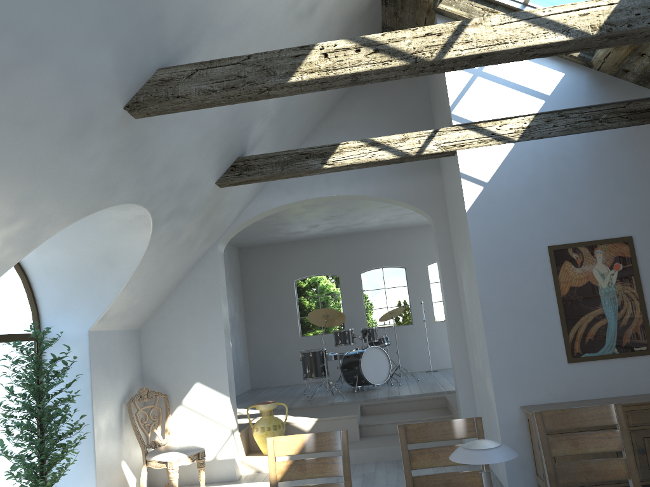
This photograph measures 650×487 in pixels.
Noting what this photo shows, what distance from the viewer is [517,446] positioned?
16.1ft

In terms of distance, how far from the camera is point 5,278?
5.20 metres

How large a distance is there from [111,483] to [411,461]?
3.81m

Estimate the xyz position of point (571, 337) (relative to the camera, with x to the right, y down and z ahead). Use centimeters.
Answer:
(218, 83, 497)

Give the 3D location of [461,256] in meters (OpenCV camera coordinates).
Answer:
(1.42, 0.14, 5.87)

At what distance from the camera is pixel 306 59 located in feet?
11.5

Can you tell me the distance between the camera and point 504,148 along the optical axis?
207 inches

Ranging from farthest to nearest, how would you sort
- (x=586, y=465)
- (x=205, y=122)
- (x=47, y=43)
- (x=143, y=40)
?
(x=205, y=122), (x=143, y=40), (x=586, y=465), (x=47, y=43)

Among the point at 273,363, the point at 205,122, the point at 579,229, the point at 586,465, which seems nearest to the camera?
the point at 586,465

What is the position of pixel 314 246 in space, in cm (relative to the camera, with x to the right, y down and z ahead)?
(-22, 6, 1186)

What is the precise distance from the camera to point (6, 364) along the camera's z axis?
5070mm

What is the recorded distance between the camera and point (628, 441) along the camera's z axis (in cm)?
297

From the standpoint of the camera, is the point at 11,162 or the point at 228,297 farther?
the point at 228,297

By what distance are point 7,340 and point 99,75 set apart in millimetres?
3096

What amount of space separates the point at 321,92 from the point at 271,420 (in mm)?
3866

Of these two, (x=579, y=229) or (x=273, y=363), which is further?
(x=273, y=363)

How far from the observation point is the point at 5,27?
2515 mm

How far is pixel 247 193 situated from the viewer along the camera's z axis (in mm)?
6466

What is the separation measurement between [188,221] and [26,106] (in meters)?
2.76

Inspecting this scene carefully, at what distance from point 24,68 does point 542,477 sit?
15.3 ft

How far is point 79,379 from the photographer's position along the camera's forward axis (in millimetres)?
5482

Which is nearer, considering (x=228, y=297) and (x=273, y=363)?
(x=228, y=297)

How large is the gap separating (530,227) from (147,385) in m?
4.59
